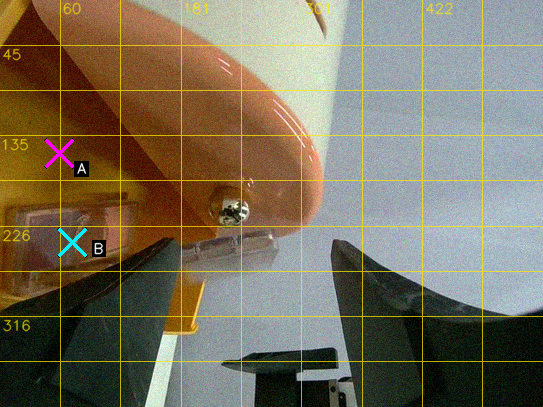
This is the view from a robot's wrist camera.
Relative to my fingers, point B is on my left.
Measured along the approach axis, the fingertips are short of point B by 3.2 cm.
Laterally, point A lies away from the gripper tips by 11.7 cm left.
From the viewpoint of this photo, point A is 19.6 cm away.
